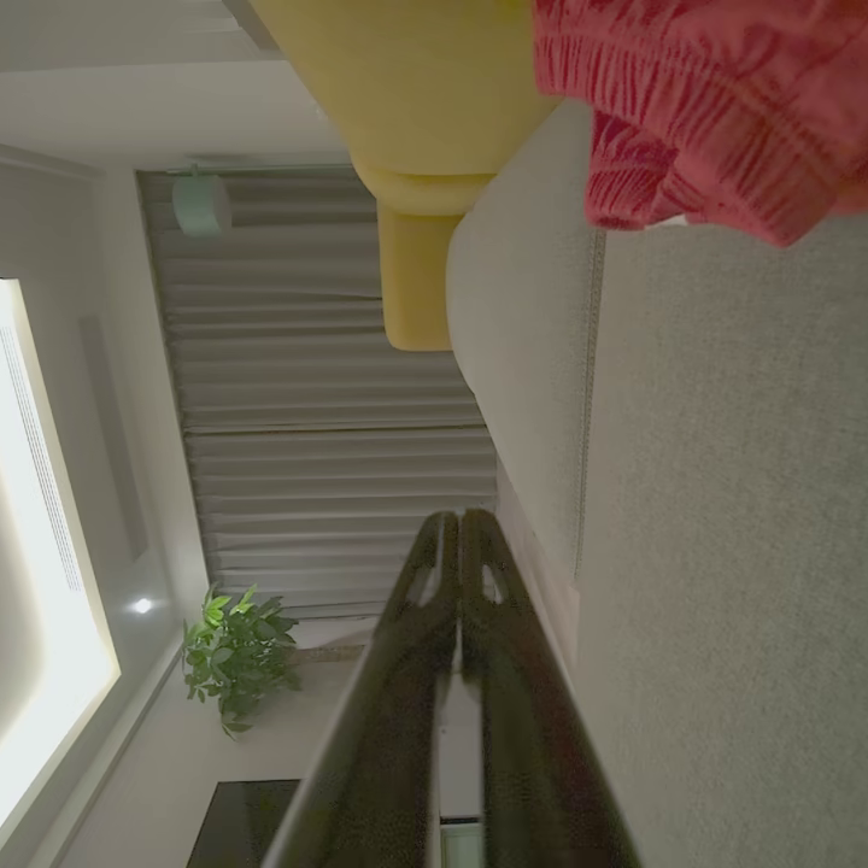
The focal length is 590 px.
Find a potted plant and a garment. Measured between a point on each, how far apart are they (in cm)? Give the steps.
Potted plant: pixel (241, 643), depth ≈ 351.0 cm
Garment: pixel (793, 110), depth ≈ 10.7 cm
Offset in the image plane ≈ 167.5 cm
Depth offset = 351.0 - 10.7 = 340.3 cm
Straight-line distance = sqrt(offset in the image plane^2 + depth offset^2) = sqrt(167.5^2 + 340.3^2) = 379.3 cm
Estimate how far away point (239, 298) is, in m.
3.573
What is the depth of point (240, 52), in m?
1.503
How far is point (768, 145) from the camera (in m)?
0.111
